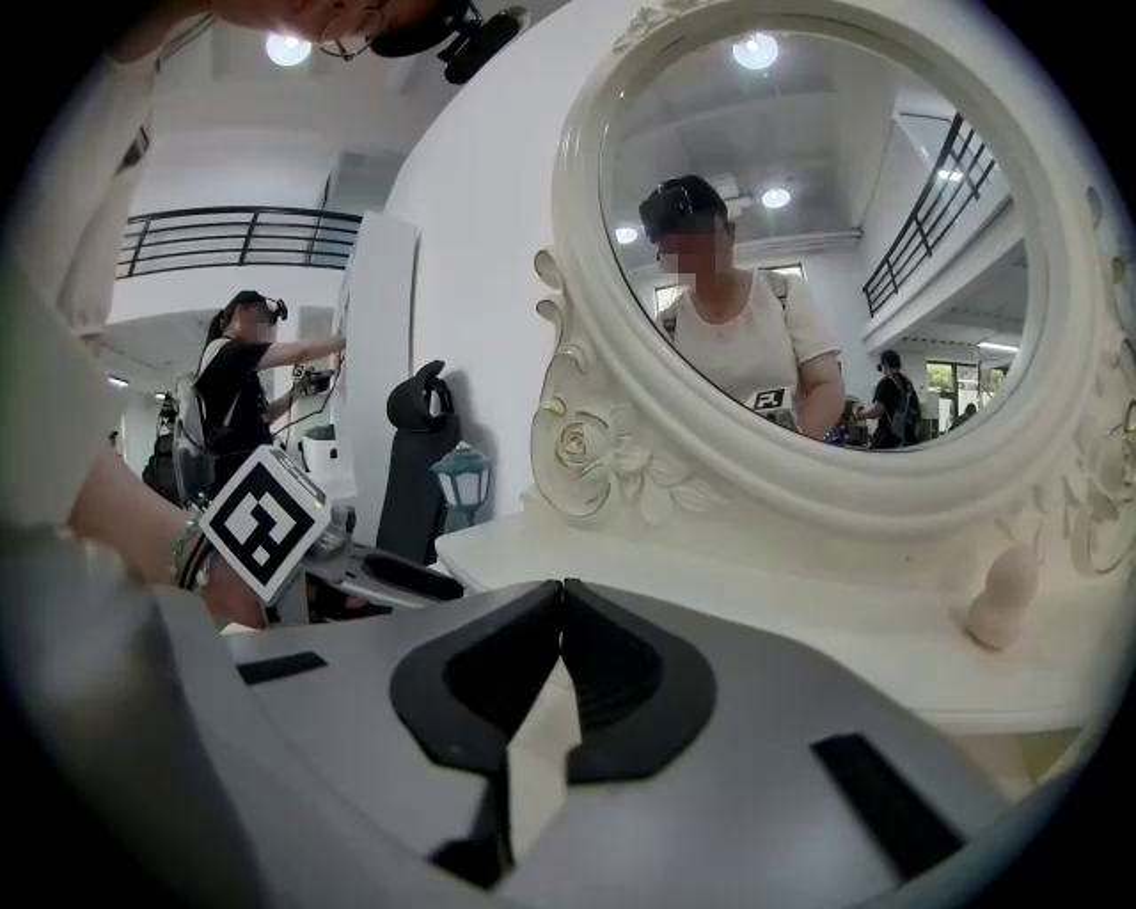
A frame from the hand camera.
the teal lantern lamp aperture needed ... 77 mm.
